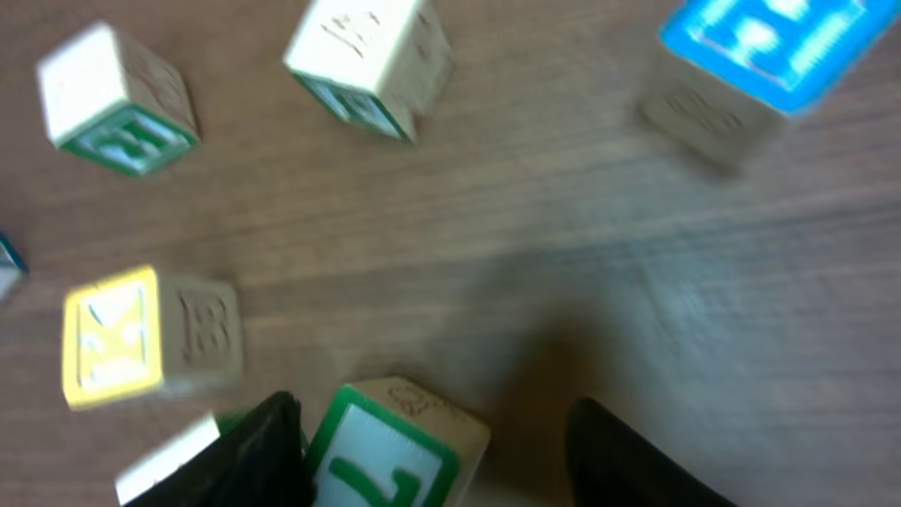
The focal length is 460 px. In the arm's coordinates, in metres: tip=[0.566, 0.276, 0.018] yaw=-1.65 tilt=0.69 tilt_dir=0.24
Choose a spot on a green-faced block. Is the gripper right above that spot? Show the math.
Green-faced block: pixel (387, 458)
Going straight down, the gripper lands at: (445, 419)
Gap right in the picture: about -0.007 m
Gap up in the picture: about -0.005 m
Picture right, in the arm's axes = (cos(yaw), sin(yaw)) = (cos(-1.65), sin(-1.65)) = (-0.079, -0.997)
Picture up, in the arm's axes = (-sin(yaw), cos(yaw)) = (0.997, -0.079)
Move = gap right * picture right + gap up * picture up = -0.007 * (-0.079, -0.997) + (-0.005) * (0.997, -0.079) = (-0.004, 0.007) m
Goal = tip + move = (0.566, 0.276) + (-0.004, 0.007) = (0.562, 0.283) m
Distance to move = sqrt((-0.004)^2 + 0.007^2) = 0.008 m
Lined up (within 0.02 m)? 0.008 < 0.02, so yes
